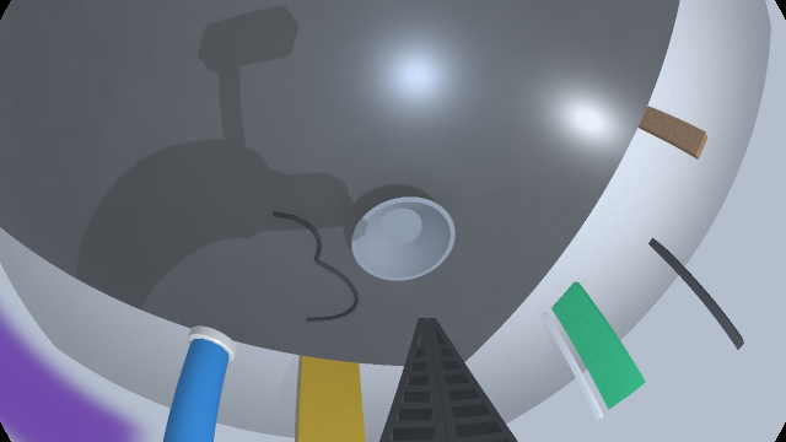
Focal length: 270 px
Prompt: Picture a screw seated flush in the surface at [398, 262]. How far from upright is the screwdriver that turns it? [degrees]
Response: 49 degrees

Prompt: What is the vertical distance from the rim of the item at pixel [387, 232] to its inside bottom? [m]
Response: 0.028 m

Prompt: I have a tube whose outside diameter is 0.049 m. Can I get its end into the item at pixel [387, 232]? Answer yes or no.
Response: Yes

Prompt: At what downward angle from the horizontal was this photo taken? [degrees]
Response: 56 degrees

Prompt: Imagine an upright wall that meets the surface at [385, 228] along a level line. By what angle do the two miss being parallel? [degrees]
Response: 87 degrees

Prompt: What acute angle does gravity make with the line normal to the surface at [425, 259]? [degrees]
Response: 52 degrees

